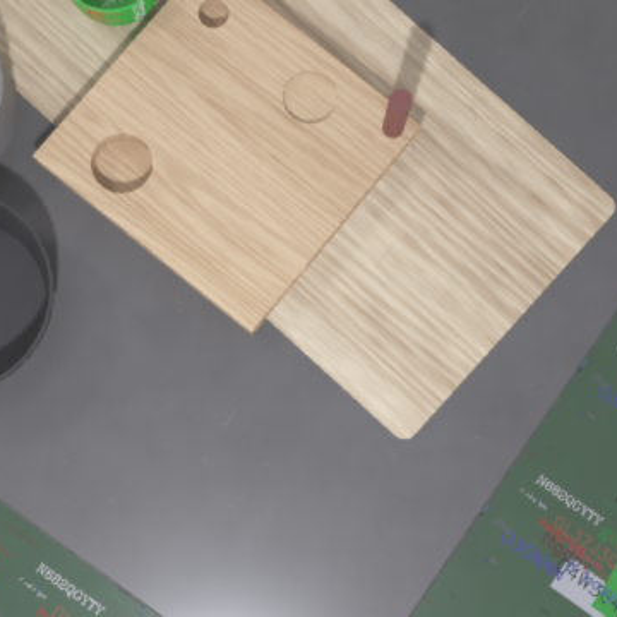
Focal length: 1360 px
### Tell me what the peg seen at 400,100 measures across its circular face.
~0.5 inches

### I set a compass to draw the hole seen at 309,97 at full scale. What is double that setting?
~1.4 inches

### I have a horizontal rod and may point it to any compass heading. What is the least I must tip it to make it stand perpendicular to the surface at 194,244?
~90 degrees

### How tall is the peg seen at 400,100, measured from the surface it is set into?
~2.3 inches

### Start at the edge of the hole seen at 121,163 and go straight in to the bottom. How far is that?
~0.6 inches

